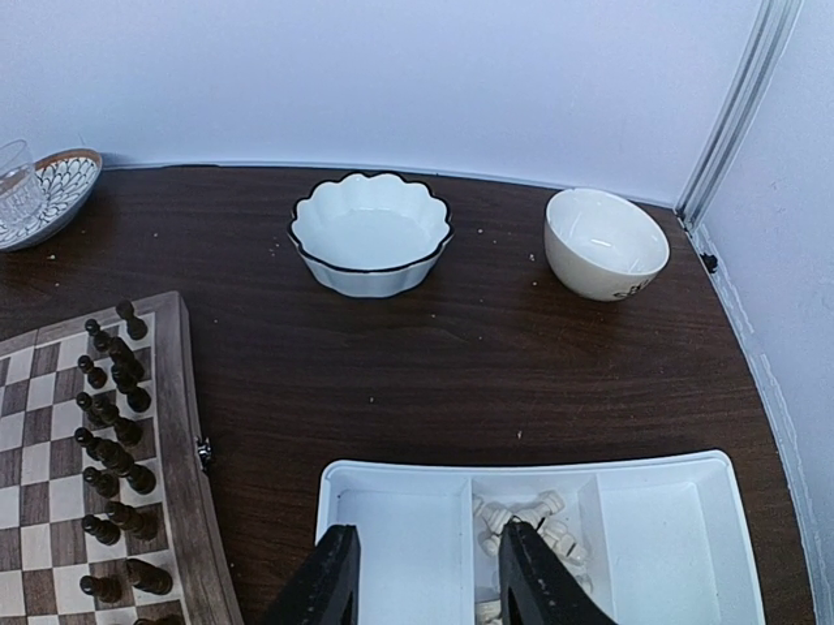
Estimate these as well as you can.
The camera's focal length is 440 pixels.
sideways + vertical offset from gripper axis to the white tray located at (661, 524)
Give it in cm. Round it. In the end effector's frame, pointing the fingers straight at the white tray located at (661, 524) calls for a shift of 16 cm right and 15 cm down.
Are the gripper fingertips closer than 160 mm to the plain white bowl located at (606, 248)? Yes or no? No
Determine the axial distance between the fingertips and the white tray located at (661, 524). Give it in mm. Looks like 109 mm.
